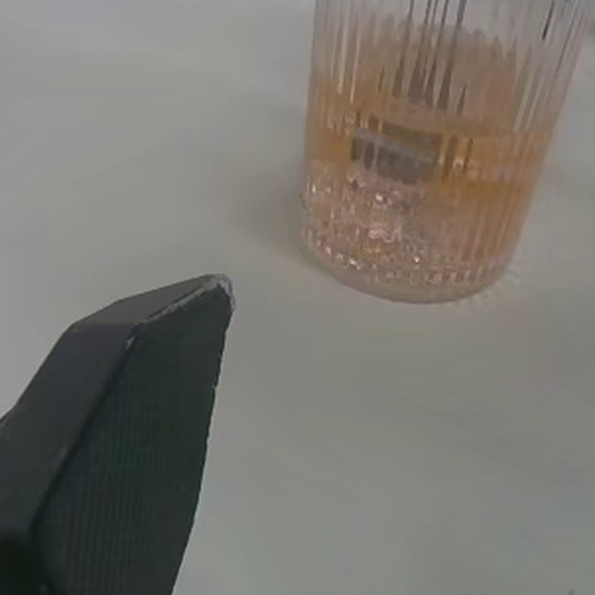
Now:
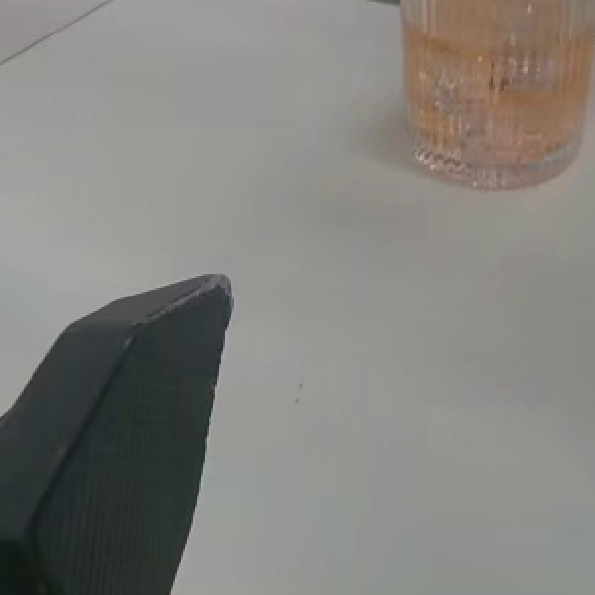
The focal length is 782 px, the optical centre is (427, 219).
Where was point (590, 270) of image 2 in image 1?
[515, 433]
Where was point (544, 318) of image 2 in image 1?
[452, 503]
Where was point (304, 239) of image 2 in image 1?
hidden
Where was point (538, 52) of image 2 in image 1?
[483, 139]
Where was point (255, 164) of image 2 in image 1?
[93, 223]
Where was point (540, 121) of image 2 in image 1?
[472, 223]
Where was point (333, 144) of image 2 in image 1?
[203, 208]
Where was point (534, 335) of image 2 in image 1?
[437, 532]
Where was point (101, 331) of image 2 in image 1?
on the gripper
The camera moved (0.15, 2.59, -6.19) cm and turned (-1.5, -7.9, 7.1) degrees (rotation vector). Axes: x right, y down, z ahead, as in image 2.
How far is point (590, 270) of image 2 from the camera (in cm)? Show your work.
Same point in image 1: (515, 433)
Lens distortion: small
With the camera's turn undone = (515, 433) rotated by (1.5, 7.9, -7.1) degrees = (651, 397)
Parallax in y = 397 − 270 = 127 px
Pixels from centre = 397 − 219 = 178 px
Depth = (focal length × move down − pixels from centre × move ahead) ÷ parallax = (782 × 2.59 − 178 × (-6.19)) ÷ 127 = (2025.38 − (-1101.82)) ÷ 127 = 3127.2 ÷ 127 = 24.6 cm
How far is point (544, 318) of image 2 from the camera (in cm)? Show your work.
Same point in image 1: (452, 503)
Lens distortion: small
With the camera's turn undone = (452, 503) rotated by (1.5, 7.9, -7.1) degrees = (594, 473)
Parallax in y = 473 − 318 = 155 px
Pixels from centre = 473 − 219 = 254 px
Depth = (focal length × move down − pixels from centre × move ahead) ÷ parallax = (782 × 2.59 − 254 × (-6.19)) ÷ 155 = (2025.38 − (-1572.26)) ÷ 155 = 3597.64 ÷ 155 = 23.2 cm
